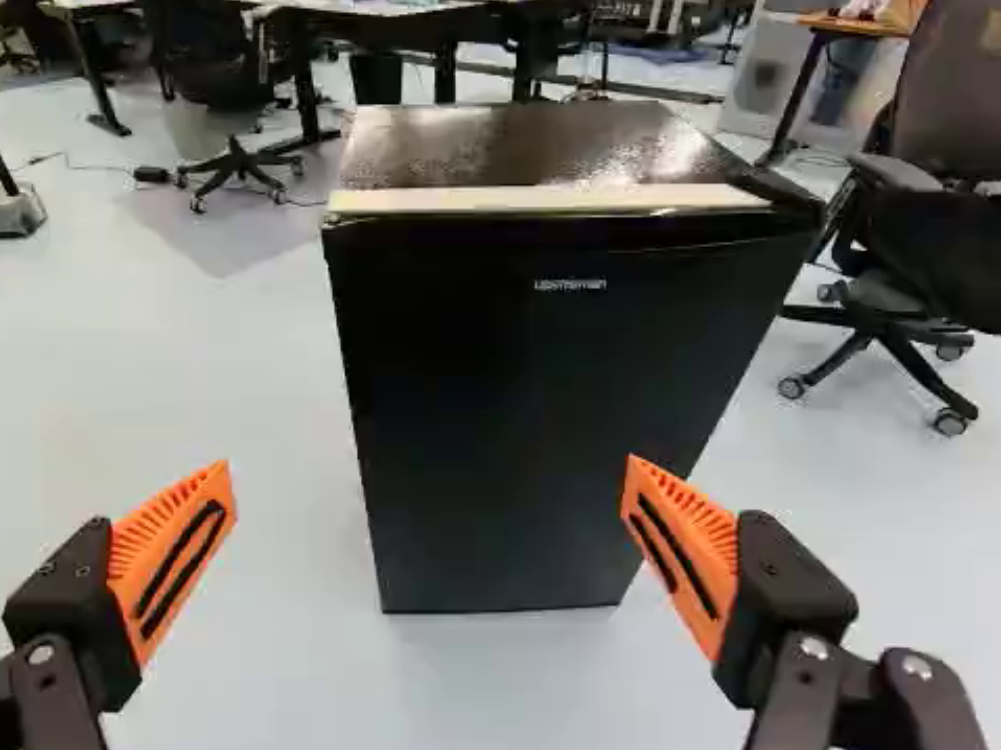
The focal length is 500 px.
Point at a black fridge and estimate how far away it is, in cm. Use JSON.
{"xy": [563, 274], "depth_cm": 48.3}
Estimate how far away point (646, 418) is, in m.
0.619
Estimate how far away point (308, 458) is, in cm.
123.8
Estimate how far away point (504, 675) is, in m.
0.867
